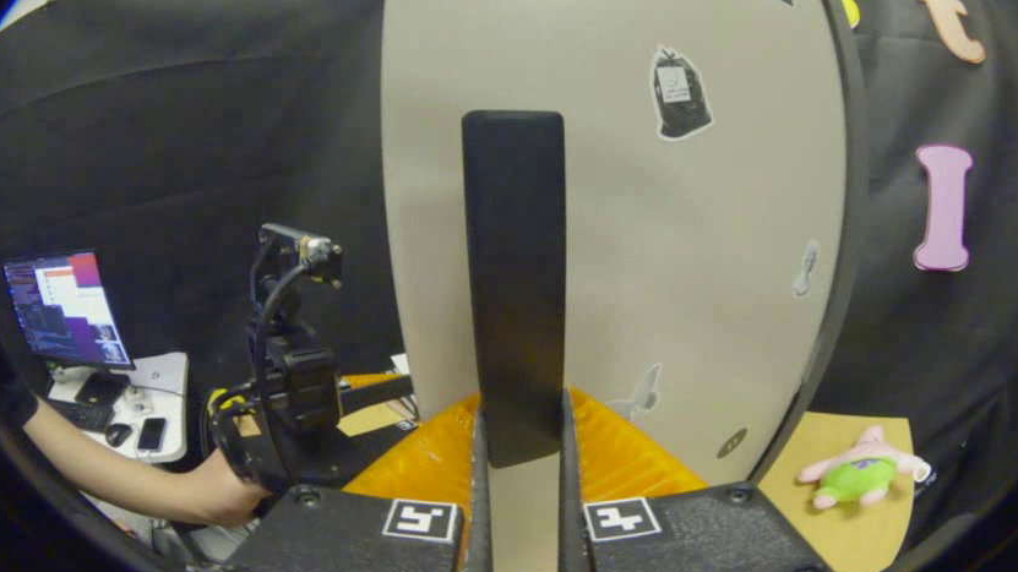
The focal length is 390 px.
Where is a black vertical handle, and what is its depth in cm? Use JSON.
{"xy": [513, 141], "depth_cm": 11.4}
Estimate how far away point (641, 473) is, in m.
0.09
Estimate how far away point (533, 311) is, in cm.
12.7
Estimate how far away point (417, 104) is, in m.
0.13
